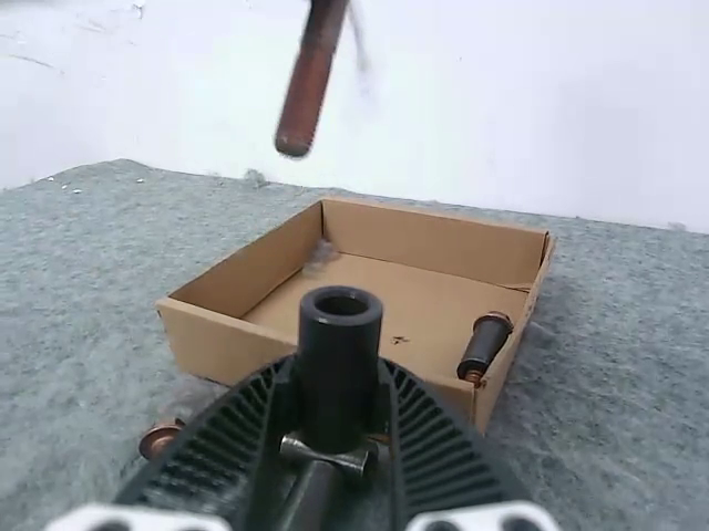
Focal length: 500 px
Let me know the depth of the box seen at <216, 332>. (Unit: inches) About 8.4 inches
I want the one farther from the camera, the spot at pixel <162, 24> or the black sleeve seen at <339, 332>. The spot at pixel <162, 24>
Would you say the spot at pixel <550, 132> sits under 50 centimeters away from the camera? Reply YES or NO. YES
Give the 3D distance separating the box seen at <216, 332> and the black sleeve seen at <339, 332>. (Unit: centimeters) About 12.5 centimeters
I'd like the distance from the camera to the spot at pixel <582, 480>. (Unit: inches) About 7.1 inches
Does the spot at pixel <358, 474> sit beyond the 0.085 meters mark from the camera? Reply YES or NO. YES
